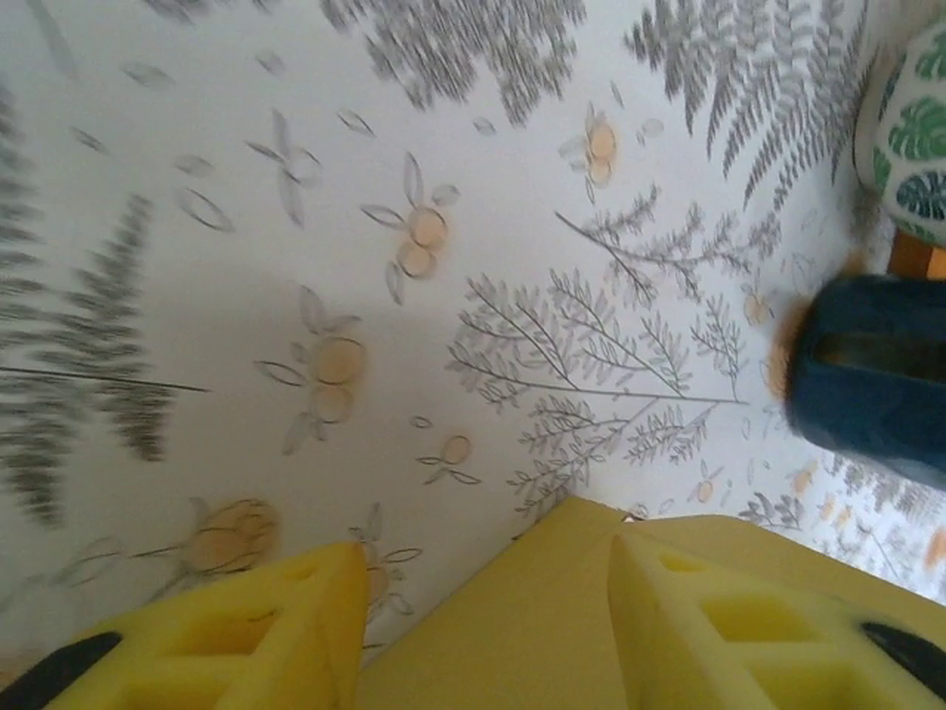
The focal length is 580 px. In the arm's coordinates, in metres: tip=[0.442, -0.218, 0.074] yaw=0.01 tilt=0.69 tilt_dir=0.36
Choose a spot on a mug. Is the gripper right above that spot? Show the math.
Mug: at (872, 377)
Going straight down, the gripper lands at: (345, 461)
Error right in the picture ≈ 0.202 m
Error up in the picture ≈ -0.008 m (as if seen from straight overhead; perspective puts the point's pixel above the landing spot)
Picture right, in the arm's axes = (cos(yaw), sin(yaw)) = (cos(0.01), sin(0.01)) = (1.000, 0.010)
Picture up, in the arm's axes = (-sin(yaw), cos(yaw)) = (-0.010, 1.000)
Move = error right * picture right + error up * picture up = 0.202 * (1.000, 0.010) + (-0.008) * (-0.010, 1.000) = (0.202, -0.006) m
New position = tip + move = (0.442, -0.218) + (0.202, -0.006) = (0.644, -0.224) m
Distance to move = sqrt(0.202^2 + (-0.006)^2) = 0.202 m
Lined up (within 0.02 m)? 0.202 >= 0.02, so no
